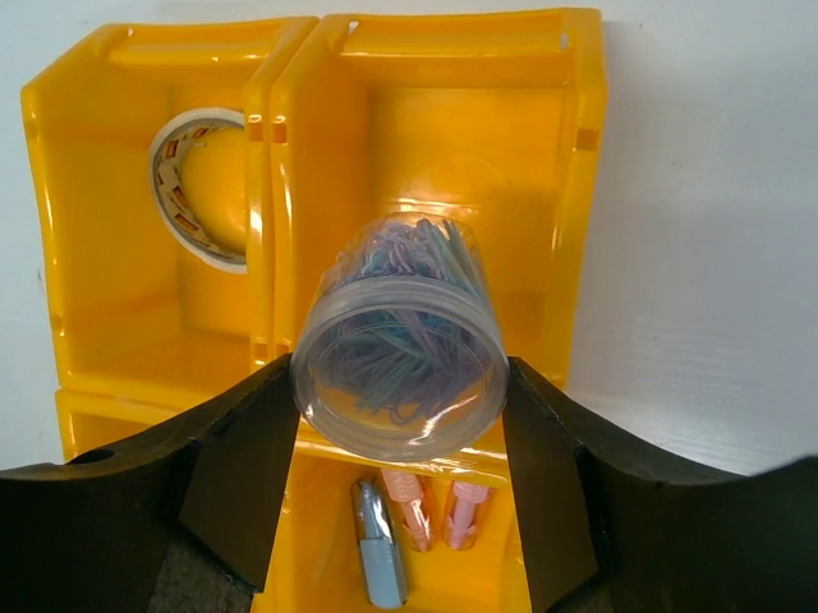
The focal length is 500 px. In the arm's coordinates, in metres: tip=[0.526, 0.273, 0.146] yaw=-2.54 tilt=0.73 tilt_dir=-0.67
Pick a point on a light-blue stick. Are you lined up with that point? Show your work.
Light-blue stick: pixel (378, 556)
Going straight down, the gripper lands at: (400, 367)
Error right in the image ≈ -0.049 m
Error up in the image ≈ -0.154 m
Image right, in the arm's axes = (cos(yaw), sin(yaw)) = (cos(-2.54), sin(-2.54)) = (-0.824, -0.566)
Image up, in the arm's axes = (-sin(yaw), cos(yaw)) = (0.566, -0.824)
Move = error right * image right + error up * image up = -0.049 * (-0.824, -0.566) + (-0.154) * (0.566, -0.824) = (-0.047, 0.155) m
Target = tip + move = (0.526, 0.273) + (-0.047, 0.155) = (0.479, 0.428) m
Length of the move = sqrt((-0.047)^2 + 0.155^2) = 0.162 m
Lined up (within 0.02 m)? 0.162 >= 0.02, so no
